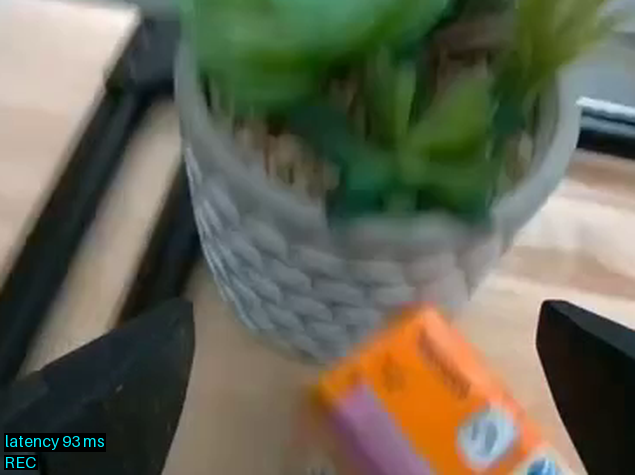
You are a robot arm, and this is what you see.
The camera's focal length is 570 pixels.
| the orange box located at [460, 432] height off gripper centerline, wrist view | 0.030 meters down |
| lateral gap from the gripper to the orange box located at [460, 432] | 0.021 meters right |
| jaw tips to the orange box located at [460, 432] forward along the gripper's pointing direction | 0.006 meters |
